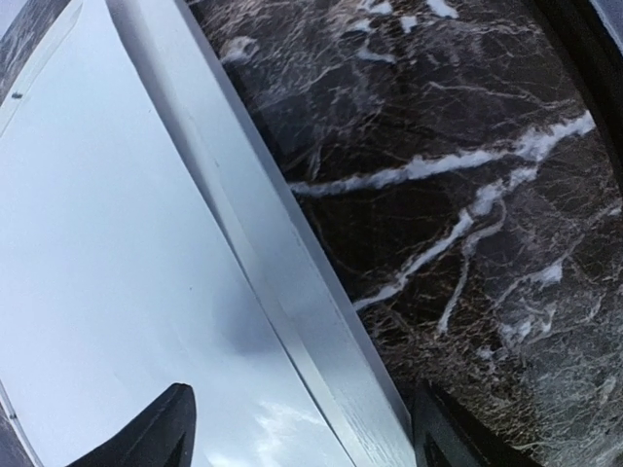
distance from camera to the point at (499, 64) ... 9 cm
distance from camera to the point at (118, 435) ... 6 cm
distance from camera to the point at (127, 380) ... 13 cm
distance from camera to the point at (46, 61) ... 14 cm
